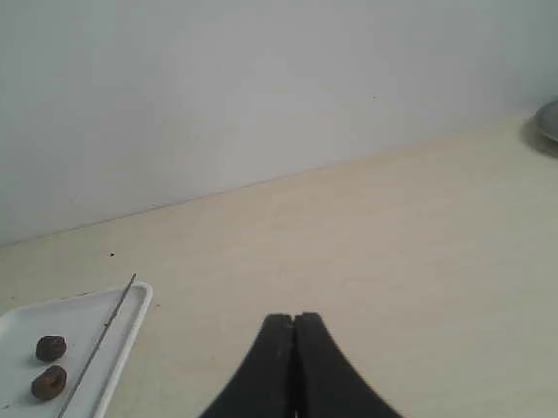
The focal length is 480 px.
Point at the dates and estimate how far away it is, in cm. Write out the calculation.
Location: (51, 349)
Endpoints: (35, 349), (65, 349)
Apparent size = 65 − 35 = 30 px
True size ≈ 2.7 cm
Distance from the camera = focal length × true size ÷ apparent size = 480 × 2.7 ÷ 30 = 43.2 cm
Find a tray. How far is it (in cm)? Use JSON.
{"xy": [121, 343], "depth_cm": 45.0}
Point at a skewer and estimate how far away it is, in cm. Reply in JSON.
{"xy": [92, 356], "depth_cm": 44.4}
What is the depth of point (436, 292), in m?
0.40
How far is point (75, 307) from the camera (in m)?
0.53
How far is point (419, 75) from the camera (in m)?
0.61
